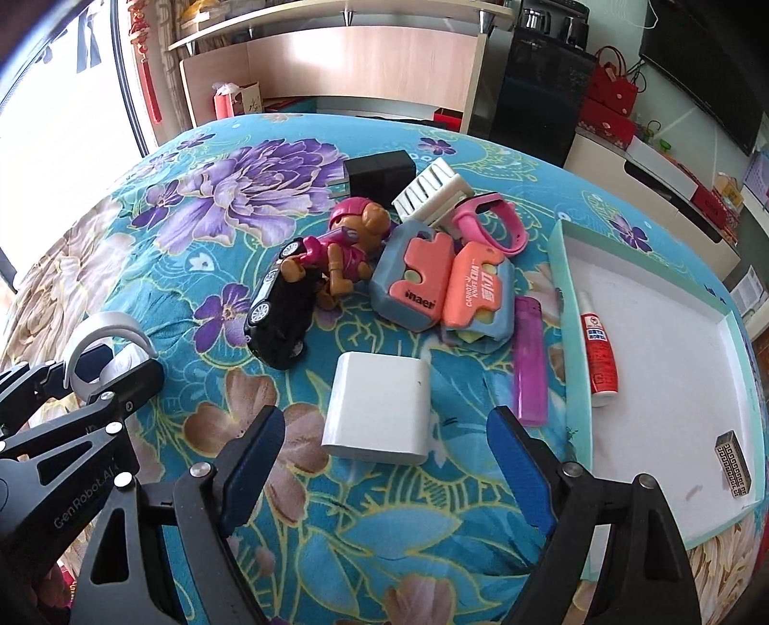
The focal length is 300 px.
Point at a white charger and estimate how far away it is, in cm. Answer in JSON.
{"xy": [378, 419], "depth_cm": 10.9}
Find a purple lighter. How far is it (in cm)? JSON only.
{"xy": [529, 376], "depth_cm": 14.0}
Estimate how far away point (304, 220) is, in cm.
20.6
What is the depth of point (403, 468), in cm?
12.1
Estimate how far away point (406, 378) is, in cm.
11.9
